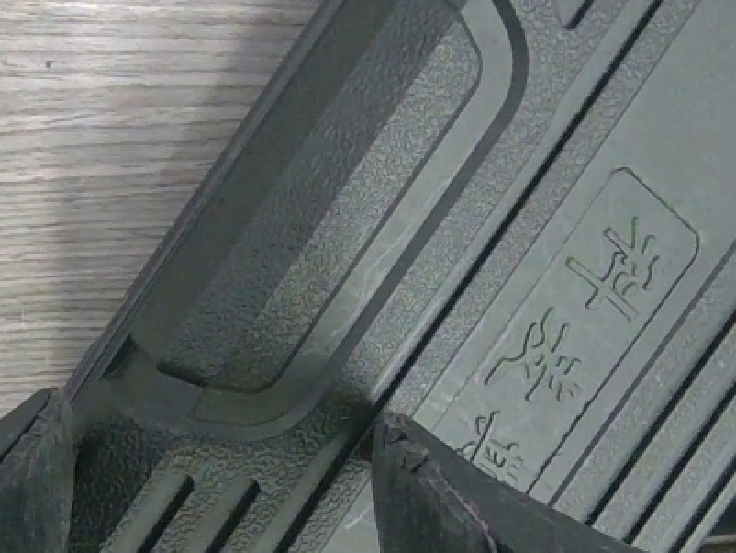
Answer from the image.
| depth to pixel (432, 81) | 14 centimetres |
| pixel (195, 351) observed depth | 13 centimetres |
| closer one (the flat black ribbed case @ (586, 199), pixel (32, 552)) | pixel (32, 552) |
